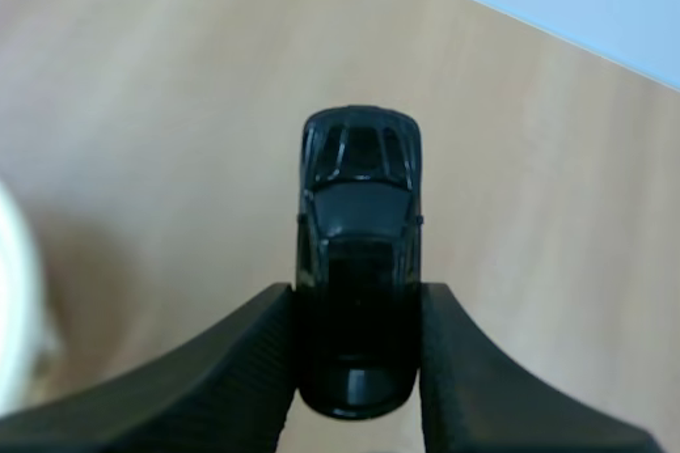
- Tell me the actual length of the car. I need it in centimeters. Format: JSON
- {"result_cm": 6.6}
- 1 centimeter of clearance, enough for the car? Format: JSON
- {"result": false}
- Estimate the distance from the camera to the car. I need it in centimeters. Format: JSON
- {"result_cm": 10.5}
